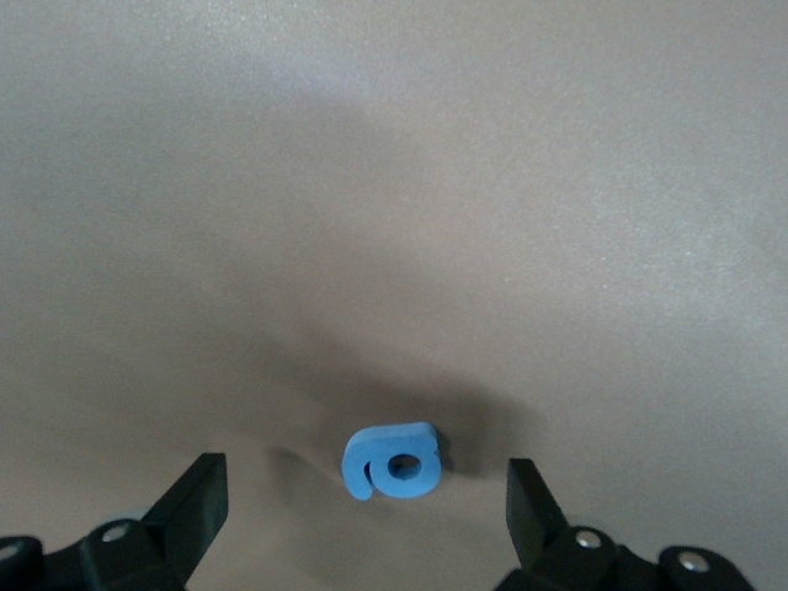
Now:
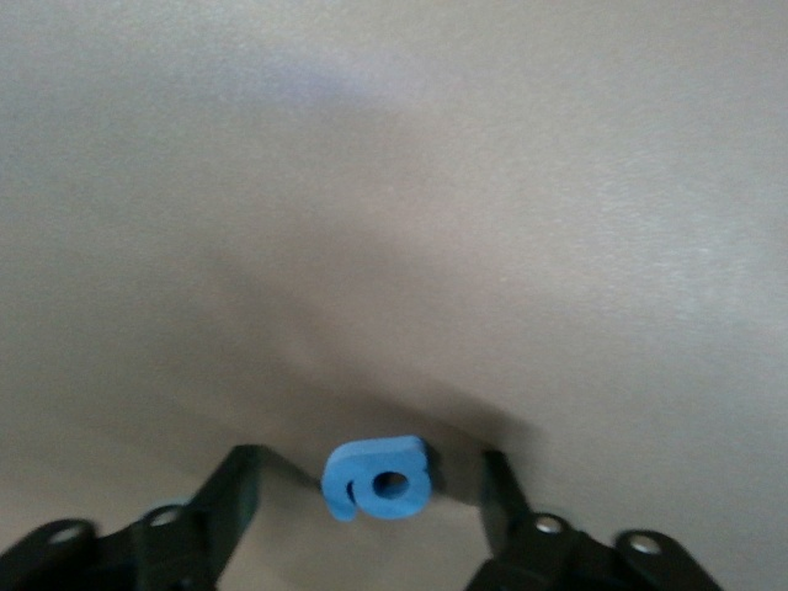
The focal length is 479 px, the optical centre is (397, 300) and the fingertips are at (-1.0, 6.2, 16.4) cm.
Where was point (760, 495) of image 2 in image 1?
[745, 479]
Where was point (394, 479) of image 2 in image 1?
[408, 461]
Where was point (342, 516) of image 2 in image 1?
[361, 495]
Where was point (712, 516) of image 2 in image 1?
[701, 498]
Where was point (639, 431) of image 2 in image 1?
[632, 419]
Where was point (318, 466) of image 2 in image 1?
[337, 449]
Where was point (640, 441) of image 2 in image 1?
[633, 428]
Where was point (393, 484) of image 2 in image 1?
[407, 466]
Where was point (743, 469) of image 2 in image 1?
[728, 455]
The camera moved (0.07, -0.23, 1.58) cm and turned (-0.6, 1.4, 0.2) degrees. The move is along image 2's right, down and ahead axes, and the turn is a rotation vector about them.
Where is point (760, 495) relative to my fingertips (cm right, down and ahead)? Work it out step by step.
Same point in image 1: (745, 479)
Lens distortion: small
Corrected for the turn = (745, 479) rotated by (0.6, -1.4, -0.2) degrees = (727, 469)
Parallax in x = 727 - 760 = -33 px
Pixels from centre = 727 - 397 = 330 px
Depth = (focal length · move right - pixels from centre · move ahead) / parallax = (479 · 0.07 - 330 · 1.58) / (-33) = (33.53 - 521.4) / (-33) = -487.87 / (-33) = 14.8 cm
Right of the camera = (x - centre x) · depth / focal length = (760 - 397) · 14.8 / 479 = 11.2 cm
Down from the camera = (y - centre y) · depth / focal length = (495 - 300) · 14.8 / 479 = 6.0 cm
From the fingertips = (right, down, depth) - fingertips = (11.2, 6.0, 14.8) - (-1.0, 6.2, 16.4) = (12.2, -0.2, -1.6) cm
Between the fingers? no
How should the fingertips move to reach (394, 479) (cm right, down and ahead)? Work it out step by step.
Same point in image 1: (408, 461)
Lens distortion: small
Corrected for the turn = (408, 461) rotated by (0.6, -1.4, -0.2) degrees = (397, 455)
Parallax in y = 455 - 479 = -24 px
Pixels from centre = 455 - 300 = 155 px
Depth = (focal length · move down - pixels from centre · move ahead) / parallax = (479 · (-0.23) - 155 · 1.58) / (-24) = (-110.17 - 244.9) / (-24) = -355.07 / (-24) = 14.8 cm
Right of the camera = (x - centre x) · depth / focal length = (394 - 397) · 14.8 / 479 = -0.1 cm
Down from the camera = (y - centre y) · depth / focal length = (479 - 300) · 14.8 / 479 = 5.5 cm
From the fingertips = (right, down, depth) - fingertips = (-0.1, 5.5, 14.8) - (-1.0, 6.2, 16.4) = (0.9, -0.7, -1.6) cm
Between the fingers? yes
